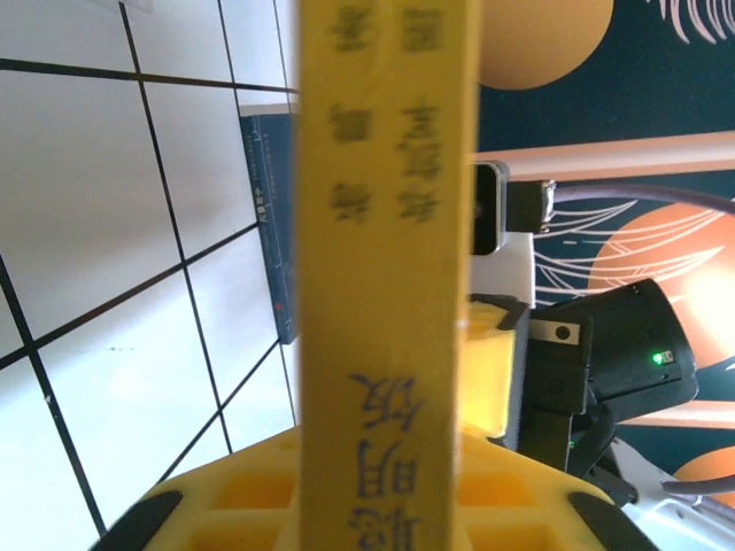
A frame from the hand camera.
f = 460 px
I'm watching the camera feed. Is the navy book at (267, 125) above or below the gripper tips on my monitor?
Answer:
above
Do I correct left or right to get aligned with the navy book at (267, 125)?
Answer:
left
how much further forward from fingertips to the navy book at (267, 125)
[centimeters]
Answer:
29.3
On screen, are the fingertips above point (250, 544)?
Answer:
yes
